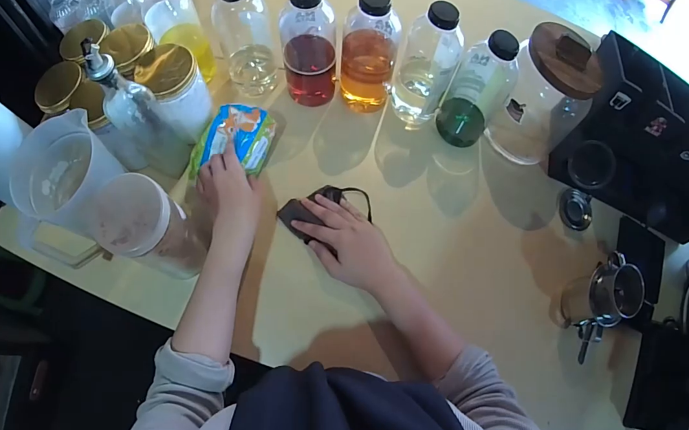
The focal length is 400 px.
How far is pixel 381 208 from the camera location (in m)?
0.608

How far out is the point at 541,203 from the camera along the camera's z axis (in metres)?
0.635

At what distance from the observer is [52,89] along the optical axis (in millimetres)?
444

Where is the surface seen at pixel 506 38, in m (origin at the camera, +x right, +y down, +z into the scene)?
(0.216, -0.215, 0.440)

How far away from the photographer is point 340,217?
0.558 m

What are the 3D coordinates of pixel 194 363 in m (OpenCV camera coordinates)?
(-0.165, 0.171, 0.407)

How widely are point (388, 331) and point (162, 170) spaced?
42.6 centimetres

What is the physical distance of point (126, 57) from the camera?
1.553 ft

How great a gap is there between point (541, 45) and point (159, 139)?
0.589m

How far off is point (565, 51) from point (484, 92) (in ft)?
0.547

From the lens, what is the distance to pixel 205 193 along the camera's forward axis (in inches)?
20.36

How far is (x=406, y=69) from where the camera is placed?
1.913ft

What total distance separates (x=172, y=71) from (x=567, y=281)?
692mm

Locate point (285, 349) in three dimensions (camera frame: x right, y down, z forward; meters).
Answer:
(-0.078, 0.190, 0.535)

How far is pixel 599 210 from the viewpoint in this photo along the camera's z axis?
0.639 m

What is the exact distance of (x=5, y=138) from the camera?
40.8cm
